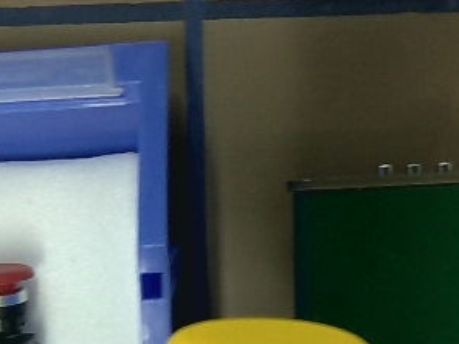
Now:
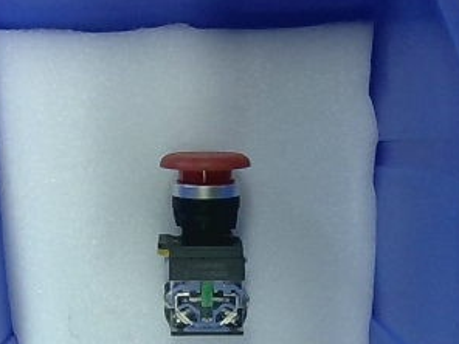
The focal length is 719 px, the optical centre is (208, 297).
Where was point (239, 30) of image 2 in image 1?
[30, 165]
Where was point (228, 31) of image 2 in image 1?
[21, 166]
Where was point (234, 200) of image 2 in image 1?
[19, 307]
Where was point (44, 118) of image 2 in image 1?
out of view
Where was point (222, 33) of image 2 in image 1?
[16, 167]
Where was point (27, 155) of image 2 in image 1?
out of view
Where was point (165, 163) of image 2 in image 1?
out of view
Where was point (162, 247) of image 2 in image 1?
out of view
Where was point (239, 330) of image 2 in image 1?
out of view
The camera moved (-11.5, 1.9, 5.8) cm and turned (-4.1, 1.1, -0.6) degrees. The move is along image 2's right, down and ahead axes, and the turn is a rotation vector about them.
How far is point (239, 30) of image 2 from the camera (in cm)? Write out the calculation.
Match in image 1: (30, 165)
Lens distortion: small
Without the rotation = (30, 165) rotated by (4.1, -1.1, 0.6) degrees = (14, 108)
Parallax in x = 14 - 239 = -225 px
Pixels from centre = 14 - 208 = -194 px
Depth = (focal length * move right - pixels from centre * move ahead) / parallax = (719 * (-11.5) - (-194) * 5.8) / (-225) = (-8268.5 - (-1125.2)) / (-225) = -7143.3 / (-225) = 31.7 cm
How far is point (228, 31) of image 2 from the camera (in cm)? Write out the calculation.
Match in image 1: (21, 166)
Lens distortion: small
Without the rotation = (21, 166) rotated by (4.1, -1.1, 0.6) degrees = (5, 109)
Parallax in x = 5 - 228 = -223 px
Pixels from centre = 5 - 208 = -203 px
Depth = (focal length * move right - pixels from centre * move ahead) / parallax = (719 * (-11.5) - (-203) * 5.8) / (-223) = (-8268.5 - (-1177.4)) / (-223) = -7091.1 / (-223) = 31.8 cm
